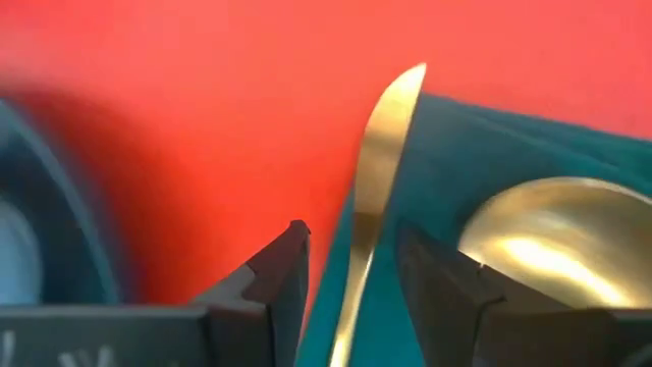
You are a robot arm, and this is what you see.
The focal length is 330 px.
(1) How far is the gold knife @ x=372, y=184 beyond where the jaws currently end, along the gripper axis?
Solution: 0.7 centimeters.
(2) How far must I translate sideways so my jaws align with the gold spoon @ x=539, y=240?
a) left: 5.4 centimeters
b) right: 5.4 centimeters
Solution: b
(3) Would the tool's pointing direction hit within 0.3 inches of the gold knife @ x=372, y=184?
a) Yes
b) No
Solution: b
